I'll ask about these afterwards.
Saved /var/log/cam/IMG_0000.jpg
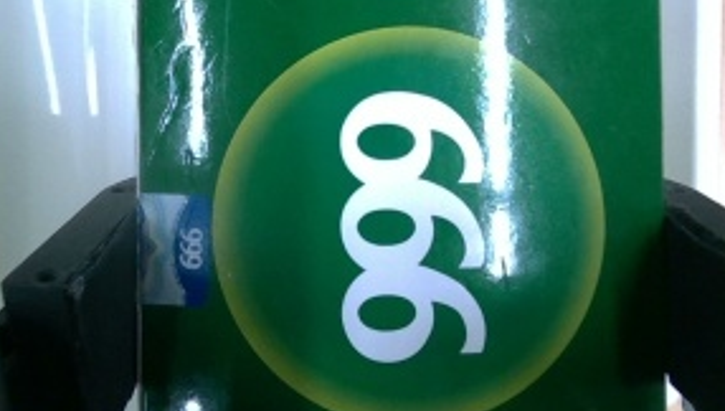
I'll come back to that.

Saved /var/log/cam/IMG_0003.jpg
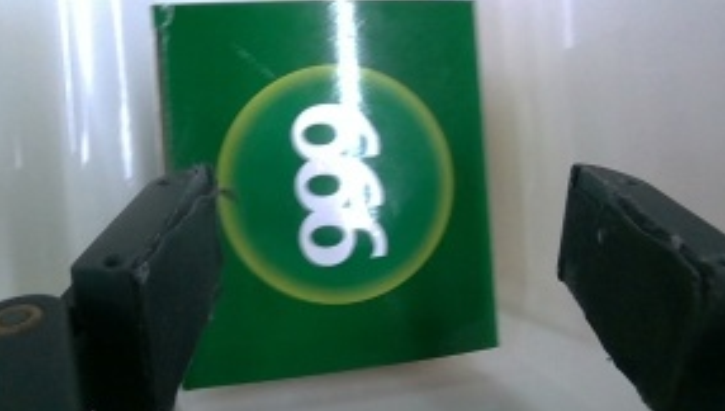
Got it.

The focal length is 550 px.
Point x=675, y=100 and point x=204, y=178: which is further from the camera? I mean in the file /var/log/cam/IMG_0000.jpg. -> Point x=675, y=100.
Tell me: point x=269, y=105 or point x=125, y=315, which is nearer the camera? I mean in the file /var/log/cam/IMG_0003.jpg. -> Point x=125, y=315.
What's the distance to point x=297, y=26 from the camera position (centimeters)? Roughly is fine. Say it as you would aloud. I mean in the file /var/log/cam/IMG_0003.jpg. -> Fifteen centimetres.
